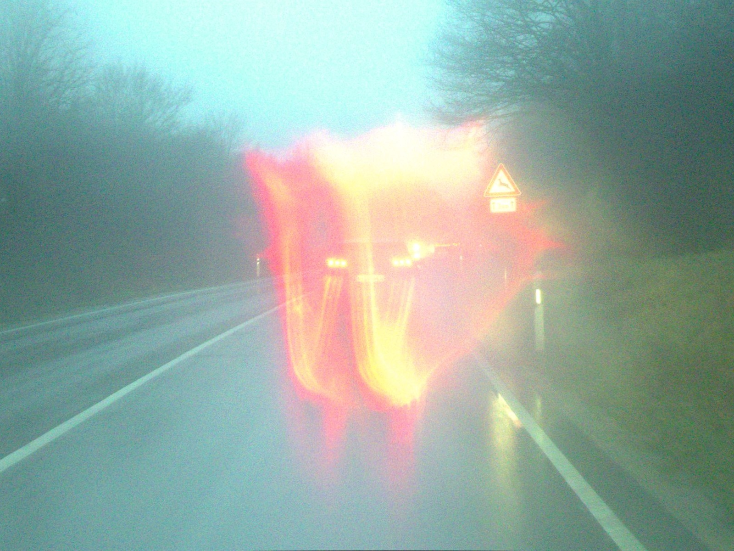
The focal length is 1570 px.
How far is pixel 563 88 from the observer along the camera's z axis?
3506cm

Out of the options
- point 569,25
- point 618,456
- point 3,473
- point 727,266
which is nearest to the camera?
point 3,473

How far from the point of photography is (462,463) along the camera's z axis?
35.3 meters

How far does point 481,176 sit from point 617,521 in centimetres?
2693

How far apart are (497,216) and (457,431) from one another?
489 centimetres

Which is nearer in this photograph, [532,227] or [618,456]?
[618,456]

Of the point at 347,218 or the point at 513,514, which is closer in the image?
the point at 347,218

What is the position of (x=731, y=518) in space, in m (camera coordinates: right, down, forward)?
(2.09, 1.38, 9.03)

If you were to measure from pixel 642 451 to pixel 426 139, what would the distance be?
958 inches

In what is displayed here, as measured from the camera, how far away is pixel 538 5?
34876 millimetres

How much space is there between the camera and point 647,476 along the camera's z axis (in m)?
10.6

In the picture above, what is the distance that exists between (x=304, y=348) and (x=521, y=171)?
35.6ft

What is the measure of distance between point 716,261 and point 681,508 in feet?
55.4

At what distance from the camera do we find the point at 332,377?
2599cm

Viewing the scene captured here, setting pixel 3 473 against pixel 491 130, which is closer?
pixel 3 473

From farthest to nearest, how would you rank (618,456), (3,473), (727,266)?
(727,266) > (618,456) > (3,473)

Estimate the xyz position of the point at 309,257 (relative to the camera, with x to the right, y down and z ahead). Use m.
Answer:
(-0.94, -0.29, 26.02)

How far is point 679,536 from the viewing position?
28.2ft

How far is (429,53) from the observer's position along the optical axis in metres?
35.2

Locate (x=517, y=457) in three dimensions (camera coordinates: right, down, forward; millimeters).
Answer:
(3393, 4071, 35404)

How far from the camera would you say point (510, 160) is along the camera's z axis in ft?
116

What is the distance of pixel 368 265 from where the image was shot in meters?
26.0

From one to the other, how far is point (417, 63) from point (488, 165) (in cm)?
278
